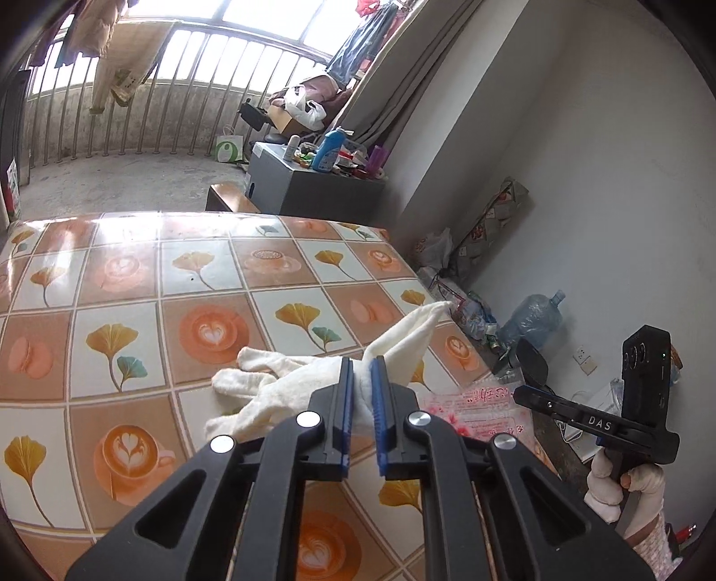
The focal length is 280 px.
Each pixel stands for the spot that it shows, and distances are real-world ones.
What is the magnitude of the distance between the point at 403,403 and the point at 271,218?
391mm

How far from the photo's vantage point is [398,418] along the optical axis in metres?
0.08

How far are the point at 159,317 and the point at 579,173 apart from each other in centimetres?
180.4

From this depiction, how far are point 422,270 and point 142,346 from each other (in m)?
1.38

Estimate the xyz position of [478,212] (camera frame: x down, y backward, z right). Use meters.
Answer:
(-0.555, -1.552, 0.748)

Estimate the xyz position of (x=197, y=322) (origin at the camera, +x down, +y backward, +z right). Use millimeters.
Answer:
(20, -221, -149)

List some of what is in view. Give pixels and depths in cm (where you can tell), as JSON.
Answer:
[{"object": "white cloth glove", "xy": [286, 389]}, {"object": "grey cabinet", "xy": [313, 189], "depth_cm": 97.8}, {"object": "water jug", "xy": [533, 319]}]

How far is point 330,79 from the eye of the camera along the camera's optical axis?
45.15 inches

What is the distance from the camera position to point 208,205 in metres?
1.02

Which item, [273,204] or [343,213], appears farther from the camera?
[343,213]

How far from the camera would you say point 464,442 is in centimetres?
7.0

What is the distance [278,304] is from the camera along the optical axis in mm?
285

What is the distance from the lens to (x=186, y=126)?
1.41 meters

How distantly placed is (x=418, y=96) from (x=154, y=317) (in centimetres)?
149.3

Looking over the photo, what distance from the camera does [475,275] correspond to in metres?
1.64

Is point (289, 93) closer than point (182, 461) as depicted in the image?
No

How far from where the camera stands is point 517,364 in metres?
0.99
